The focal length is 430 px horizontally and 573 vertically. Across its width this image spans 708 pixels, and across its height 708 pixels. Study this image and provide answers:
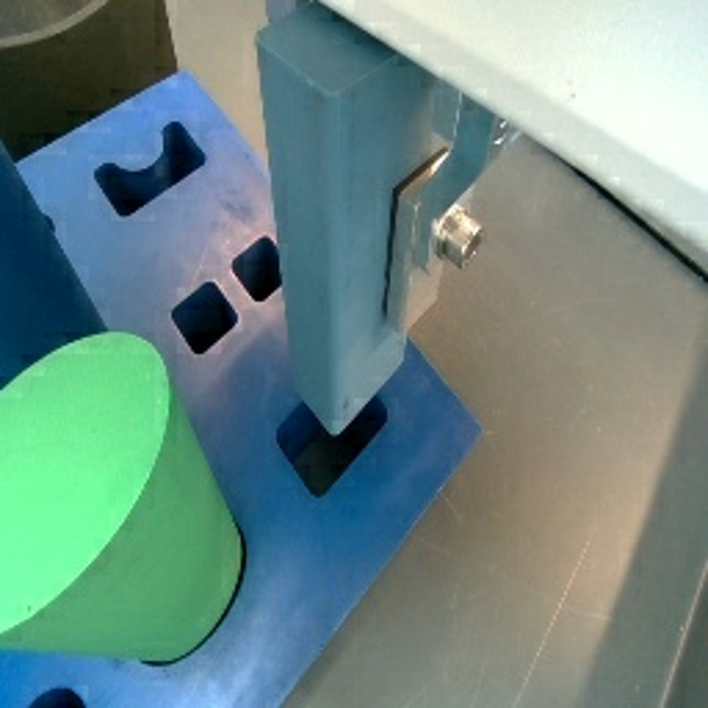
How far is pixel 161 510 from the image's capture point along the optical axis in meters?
0.076

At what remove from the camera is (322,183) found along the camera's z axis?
102 millimetres

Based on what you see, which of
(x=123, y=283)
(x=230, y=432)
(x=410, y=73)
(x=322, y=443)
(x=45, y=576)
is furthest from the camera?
(x=322, y=443)

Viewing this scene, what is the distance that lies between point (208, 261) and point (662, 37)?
7.16 inches

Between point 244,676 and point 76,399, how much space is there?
10.7 cm

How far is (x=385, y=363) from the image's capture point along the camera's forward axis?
16.4 cm

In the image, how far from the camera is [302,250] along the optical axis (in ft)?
0.401

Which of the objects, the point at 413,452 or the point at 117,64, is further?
the point at 117,64

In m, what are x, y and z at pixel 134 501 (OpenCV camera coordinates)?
(-0.033, 0.017, 0.067)

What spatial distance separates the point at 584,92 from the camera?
65 millimetres

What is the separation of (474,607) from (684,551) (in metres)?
0.121

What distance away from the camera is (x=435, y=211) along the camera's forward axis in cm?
11.7

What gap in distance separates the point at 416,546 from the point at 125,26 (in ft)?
0.972

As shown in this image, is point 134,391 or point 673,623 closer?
point 134,391

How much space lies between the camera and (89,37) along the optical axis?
0.263 meters

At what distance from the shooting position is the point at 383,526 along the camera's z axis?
170mm

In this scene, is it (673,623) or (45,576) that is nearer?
(45,576)

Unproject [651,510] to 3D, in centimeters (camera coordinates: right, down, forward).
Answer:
(16.9, 6.3, 23.6)

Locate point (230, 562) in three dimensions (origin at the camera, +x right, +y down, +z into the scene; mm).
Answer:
(-38, 51, 142)

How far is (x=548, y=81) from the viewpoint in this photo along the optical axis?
67 mm

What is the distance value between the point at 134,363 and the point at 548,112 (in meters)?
0.075

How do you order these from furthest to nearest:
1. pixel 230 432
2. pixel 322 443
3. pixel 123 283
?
1. pixel 322 443
2. pixel 123 283
3. pixel 230 432
